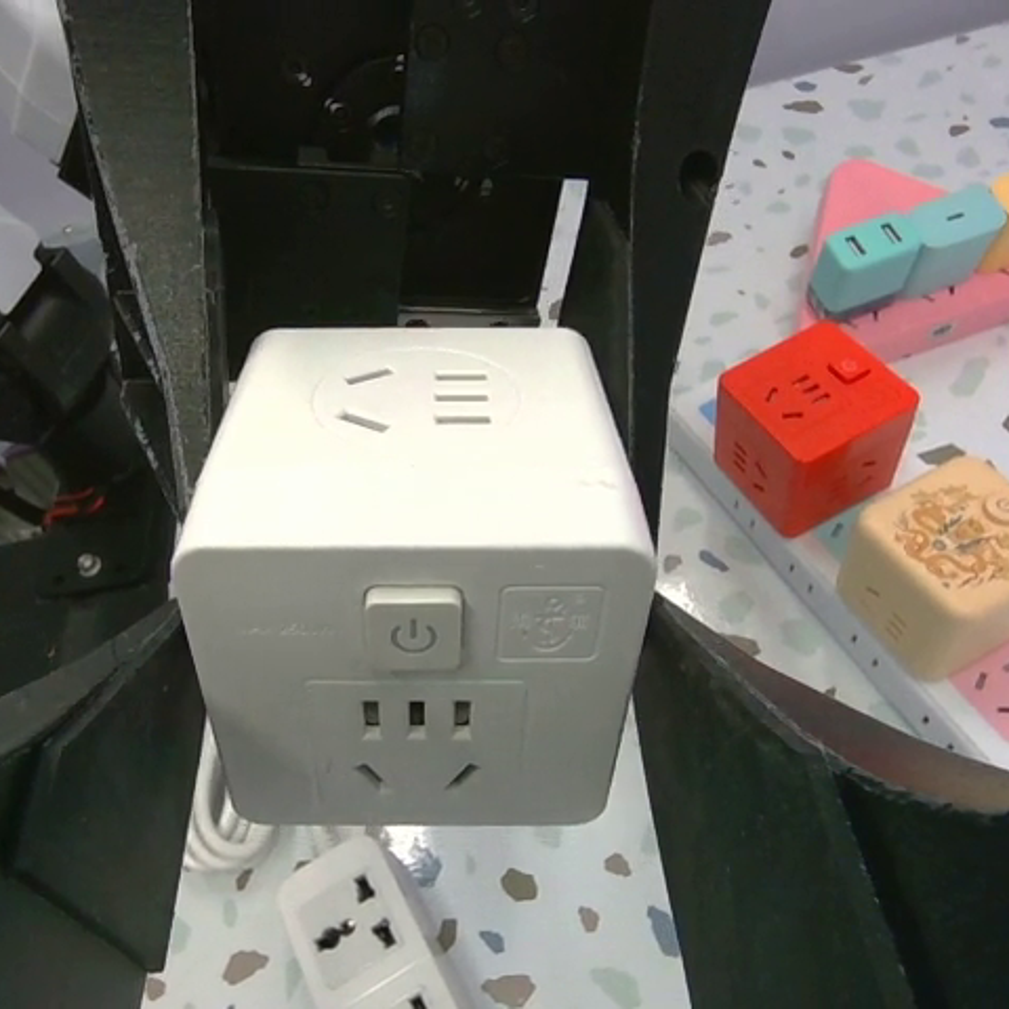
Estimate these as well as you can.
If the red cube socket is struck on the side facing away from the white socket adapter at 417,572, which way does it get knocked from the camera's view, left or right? left
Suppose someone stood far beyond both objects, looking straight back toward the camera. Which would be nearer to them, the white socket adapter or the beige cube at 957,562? the beige cube
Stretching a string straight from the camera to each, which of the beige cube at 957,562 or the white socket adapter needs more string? the beige cube
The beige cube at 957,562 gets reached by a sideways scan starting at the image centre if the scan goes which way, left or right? right
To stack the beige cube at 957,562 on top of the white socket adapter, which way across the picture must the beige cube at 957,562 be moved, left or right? left
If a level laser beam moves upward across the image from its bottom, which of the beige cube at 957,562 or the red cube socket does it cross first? the beige cube
